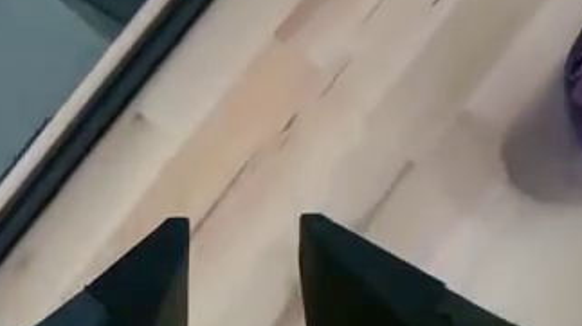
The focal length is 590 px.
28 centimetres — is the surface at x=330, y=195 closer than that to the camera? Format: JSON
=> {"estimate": false}
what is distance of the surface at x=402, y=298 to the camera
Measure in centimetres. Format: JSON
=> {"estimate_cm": 7.6}
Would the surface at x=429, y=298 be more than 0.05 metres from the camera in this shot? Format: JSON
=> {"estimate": true}
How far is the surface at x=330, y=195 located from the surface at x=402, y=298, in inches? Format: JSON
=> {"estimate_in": 12.9}
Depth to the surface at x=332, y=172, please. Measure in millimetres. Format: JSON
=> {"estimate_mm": 405}
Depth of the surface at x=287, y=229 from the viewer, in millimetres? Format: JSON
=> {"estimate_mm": 403}
